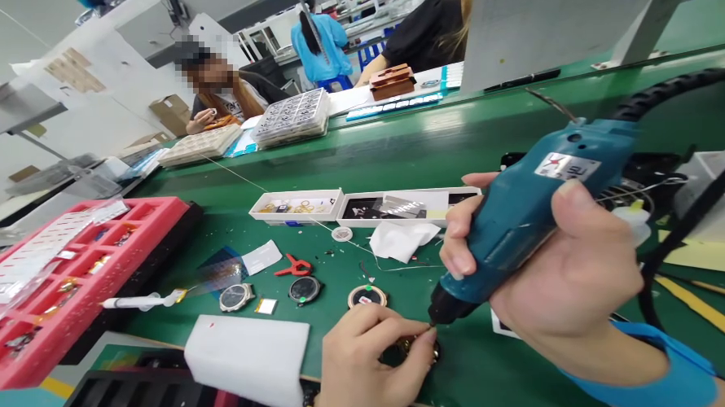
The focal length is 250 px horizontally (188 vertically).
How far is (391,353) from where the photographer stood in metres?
0.262

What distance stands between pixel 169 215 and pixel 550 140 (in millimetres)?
517

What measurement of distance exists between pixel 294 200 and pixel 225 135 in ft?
2.037

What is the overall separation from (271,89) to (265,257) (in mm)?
1111

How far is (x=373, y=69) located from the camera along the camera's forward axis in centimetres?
99.1

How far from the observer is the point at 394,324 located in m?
0.233

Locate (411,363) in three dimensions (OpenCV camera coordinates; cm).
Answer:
(3.8, 17.6, 22.4)

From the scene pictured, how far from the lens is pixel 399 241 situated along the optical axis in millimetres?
368

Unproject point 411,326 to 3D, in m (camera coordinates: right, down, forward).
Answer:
(0.041, 0.145, 0.238)

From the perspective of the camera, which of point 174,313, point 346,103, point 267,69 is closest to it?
point 174,313

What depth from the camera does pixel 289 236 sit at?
17.17 inches

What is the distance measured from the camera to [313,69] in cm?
222.2

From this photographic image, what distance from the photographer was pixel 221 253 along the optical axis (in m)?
0.444

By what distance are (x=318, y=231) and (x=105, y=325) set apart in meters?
0.377

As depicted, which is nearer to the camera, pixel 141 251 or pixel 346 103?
pixel 141 251

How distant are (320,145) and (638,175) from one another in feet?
2.093

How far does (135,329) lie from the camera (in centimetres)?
34.7

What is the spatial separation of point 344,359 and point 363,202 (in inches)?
11.88

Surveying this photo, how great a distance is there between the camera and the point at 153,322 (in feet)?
1.155

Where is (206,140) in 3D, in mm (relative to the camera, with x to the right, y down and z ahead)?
(-581, -315, 857)

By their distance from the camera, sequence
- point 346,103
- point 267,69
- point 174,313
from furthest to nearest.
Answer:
point 267,69, point 346,103, point 174,313

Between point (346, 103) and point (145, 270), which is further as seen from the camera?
point (346, 103)

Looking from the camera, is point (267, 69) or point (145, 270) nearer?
point (145, 270)
